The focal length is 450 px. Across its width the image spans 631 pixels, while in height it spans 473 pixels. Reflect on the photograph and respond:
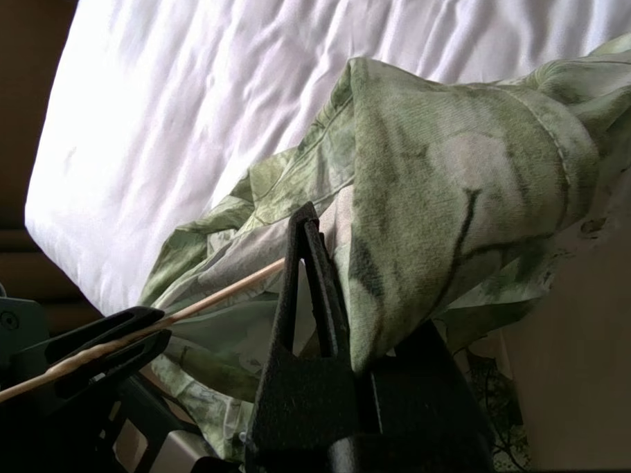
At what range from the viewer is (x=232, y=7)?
0.492 metres

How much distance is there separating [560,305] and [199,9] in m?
0.484

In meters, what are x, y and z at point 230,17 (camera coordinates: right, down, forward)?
(-0.095, -0.244, 0.493)

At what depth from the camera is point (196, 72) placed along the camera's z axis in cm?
51.8

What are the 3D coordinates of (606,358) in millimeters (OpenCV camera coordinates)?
(196, 82, 305)

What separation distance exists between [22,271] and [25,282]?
32 millimetres

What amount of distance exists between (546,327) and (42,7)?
1541 mm

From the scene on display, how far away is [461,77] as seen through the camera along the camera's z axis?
0.362 m

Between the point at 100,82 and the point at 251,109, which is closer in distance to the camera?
the point at 251,109

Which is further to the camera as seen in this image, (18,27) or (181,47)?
(18,27)

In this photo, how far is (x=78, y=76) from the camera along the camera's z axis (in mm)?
631

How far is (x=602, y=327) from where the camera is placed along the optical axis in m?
0.308

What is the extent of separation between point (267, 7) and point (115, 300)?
1.352ft

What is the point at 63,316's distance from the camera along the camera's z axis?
51.65 inches

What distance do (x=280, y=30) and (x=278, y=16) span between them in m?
0.016

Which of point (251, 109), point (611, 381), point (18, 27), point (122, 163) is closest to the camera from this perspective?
point (611, 381)

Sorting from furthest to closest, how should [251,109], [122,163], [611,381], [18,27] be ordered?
[18,27]
[122,163]
[251,109]
[611,381]

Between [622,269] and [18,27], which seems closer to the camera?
[622,269]

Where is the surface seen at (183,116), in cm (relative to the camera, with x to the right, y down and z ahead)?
(-15.7, -14.3, 52.6)

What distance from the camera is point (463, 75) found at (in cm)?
36.2

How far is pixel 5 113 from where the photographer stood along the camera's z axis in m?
1.243

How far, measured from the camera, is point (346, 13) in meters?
0.423

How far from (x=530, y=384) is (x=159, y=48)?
0.538 meters
